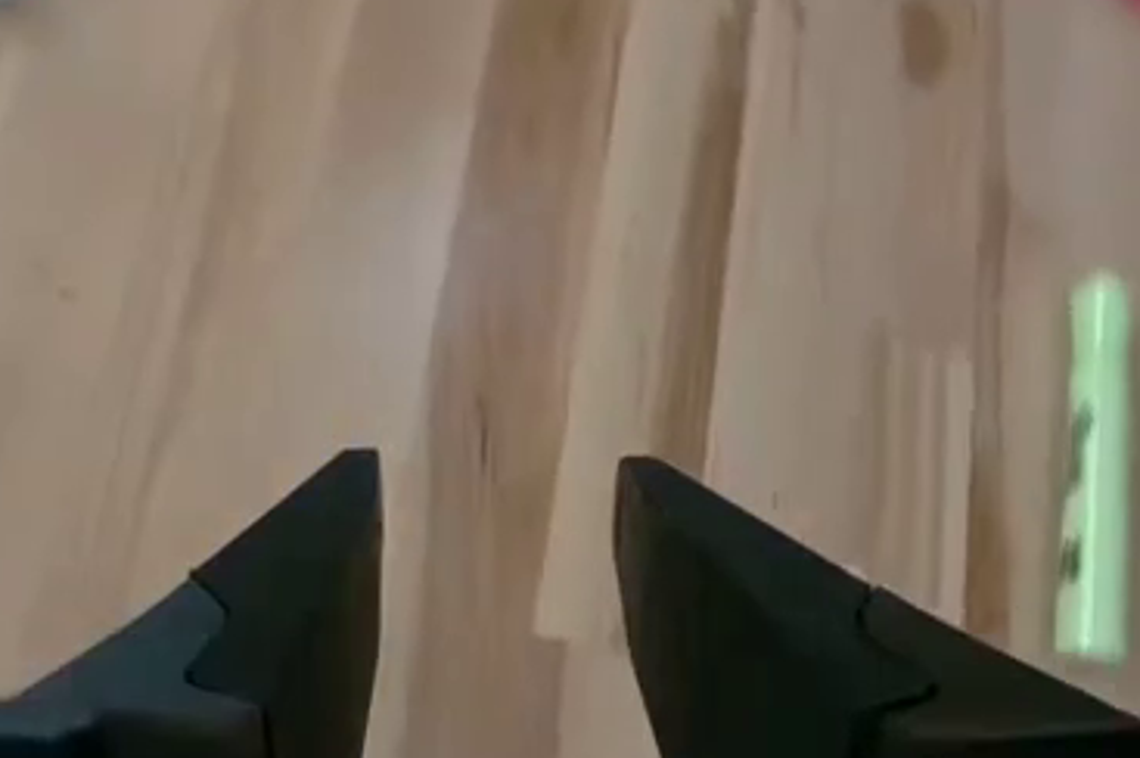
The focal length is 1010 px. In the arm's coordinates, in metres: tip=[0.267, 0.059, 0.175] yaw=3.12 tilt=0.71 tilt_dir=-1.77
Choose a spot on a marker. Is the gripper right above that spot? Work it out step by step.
Marker: pixel (1091, 604)
Spot straight below the gripper: (365, 622)
Gap right in the picture ≈ 0.216 m
Gap up in the picture ≈ 0.006 m
Picture right, in the arm's axes = (cos(yaw), sin(yaw)) = (cos(3.12), sin(3.12)) = (-1.000, 0.022)
Picture up, in the arm's axes = (-sin(yaw), cos(yaw)) = (-0.022, -1.000)
Move = gap right * picture right + gap up * picture up = 0.216 * (-1.000, 0.022) + 0.006 * (-0.022, -1.000) = (-0.216, -0.001) m
Goal = tip + move = (0.267, 0.059) + (-0.216, -0.001) = (0.051, 0.058) m
Distance to move = sqrt((-0.216)^2 + (-0.001)^2) = 0.216 m
Lined up (within 0.02 m)? 0.216 >= 0.02, so no
